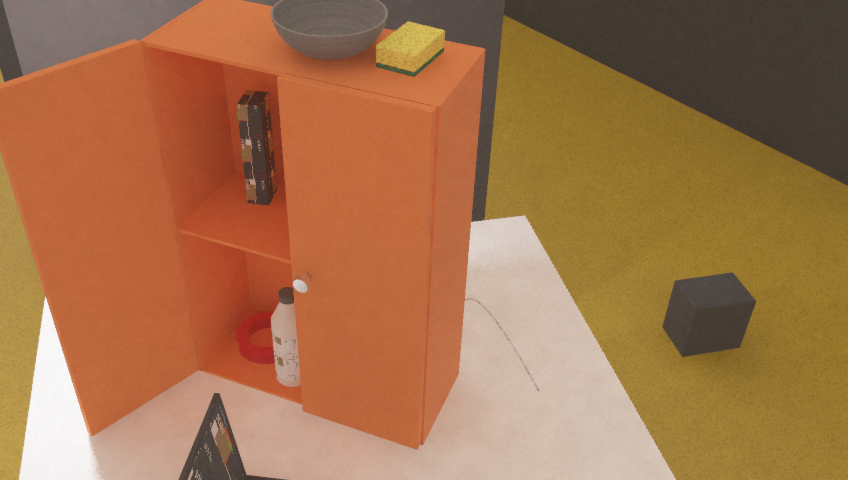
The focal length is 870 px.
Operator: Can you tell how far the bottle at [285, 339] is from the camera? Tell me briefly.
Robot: 145 centimeters from the camera.
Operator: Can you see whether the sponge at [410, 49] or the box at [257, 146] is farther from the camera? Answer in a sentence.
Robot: It would be the box.
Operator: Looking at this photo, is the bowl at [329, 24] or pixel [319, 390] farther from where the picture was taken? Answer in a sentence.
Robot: The more distant is pixel [319, 390].
